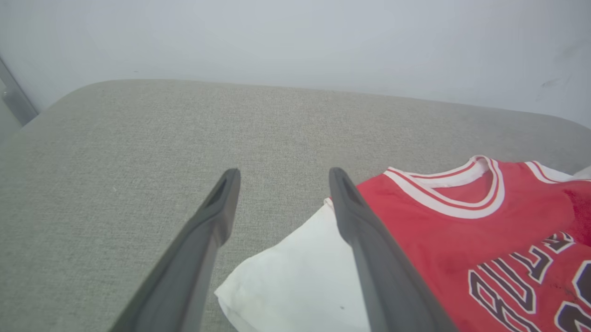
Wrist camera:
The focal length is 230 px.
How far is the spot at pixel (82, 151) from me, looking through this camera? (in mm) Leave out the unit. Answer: 251
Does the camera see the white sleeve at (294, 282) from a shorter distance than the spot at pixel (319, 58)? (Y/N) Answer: Y
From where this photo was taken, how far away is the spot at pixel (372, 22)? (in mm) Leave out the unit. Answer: 490
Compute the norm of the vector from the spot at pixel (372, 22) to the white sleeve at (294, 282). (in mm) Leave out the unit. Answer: 541
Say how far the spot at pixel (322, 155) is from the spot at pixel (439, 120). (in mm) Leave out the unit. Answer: 244
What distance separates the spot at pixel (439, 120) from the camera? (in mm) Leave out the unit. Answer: 385
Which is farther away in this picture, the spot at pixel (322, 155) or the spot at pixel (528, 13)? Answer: spot at pixel (528, 13)
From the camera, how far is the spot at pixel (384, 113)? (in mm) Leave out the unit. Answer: 379
